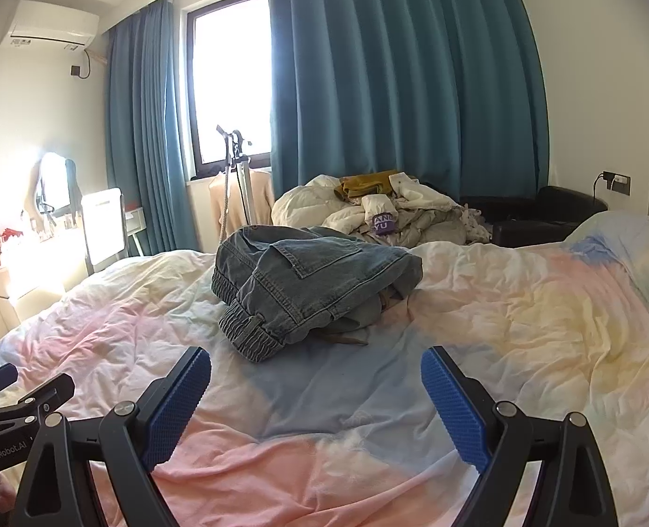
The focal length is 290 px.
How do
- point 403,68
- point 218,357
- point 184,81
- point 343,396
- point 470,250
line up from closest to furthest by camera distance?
1. point 343,396
2. point 218,357
3. point 470,250
4. point 403,68
5. point 184,81

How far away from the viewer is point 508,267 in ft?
1.836

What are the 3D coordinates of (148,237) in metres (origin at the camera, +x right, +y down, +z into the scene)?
(-1.258, -0.190, 1.772)

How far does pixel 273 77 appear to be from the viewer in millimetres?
1378

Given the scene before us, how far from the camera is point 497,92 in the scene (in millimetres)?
1247

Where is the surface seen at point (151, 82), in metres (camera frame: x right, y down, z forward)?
(-1.168, -1.256, 1.409)

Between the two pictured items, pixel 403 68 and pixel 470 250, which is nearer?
pixel 470 250

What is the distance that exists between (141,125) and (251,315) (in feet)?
6.320

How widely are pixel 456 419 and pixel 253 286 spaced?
1.126 feet

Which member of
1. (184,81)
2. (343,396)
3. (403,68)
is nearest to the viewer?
(343,396)

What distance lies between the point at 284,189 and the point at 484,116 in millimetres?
1277

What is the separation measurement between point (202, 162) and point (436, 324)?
6.196 ft

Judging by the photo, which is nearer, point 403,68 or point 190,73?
point 403,68

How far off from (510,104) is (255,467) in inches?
77.46

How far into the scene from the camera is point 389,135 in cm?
145.1

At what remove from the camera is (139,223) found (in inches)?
65.18

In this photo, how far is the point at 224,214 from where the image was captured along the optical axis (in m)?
1.433

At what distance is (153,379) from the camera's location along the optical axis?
0.330 metres

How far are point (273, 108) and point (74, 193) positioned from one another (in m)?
1.417

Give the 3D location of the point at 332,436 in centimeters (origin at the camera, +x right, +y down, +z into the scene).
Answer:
(1.0, 17.8, 25.8)

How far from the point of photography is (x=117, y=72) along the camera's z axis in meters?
1.363

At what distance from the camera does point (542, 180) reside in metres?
1.394

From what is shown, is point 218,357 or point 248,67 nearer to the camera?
point 218,357
